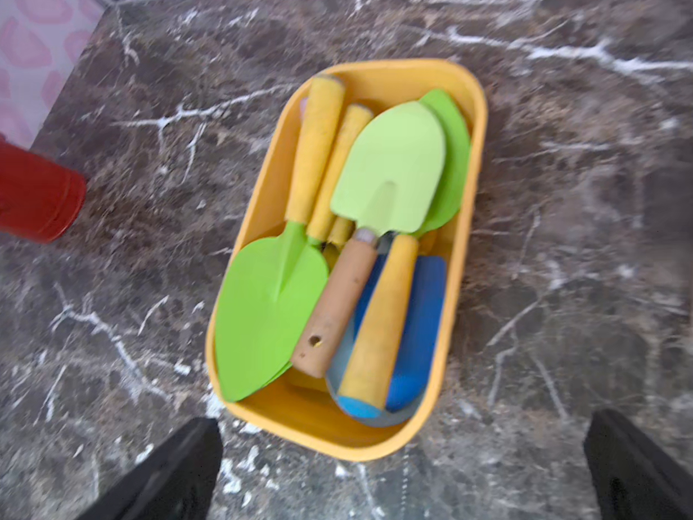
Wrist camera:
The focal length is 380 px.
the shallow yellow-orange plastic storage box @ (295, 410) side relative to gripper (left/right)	Left.
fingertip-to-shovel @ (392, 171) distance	0.197 m.
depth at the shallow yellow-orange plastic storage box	0.246 m.
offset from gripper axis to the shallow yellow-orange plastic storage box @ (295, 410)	Left 0.068 m; down 0.124 m.
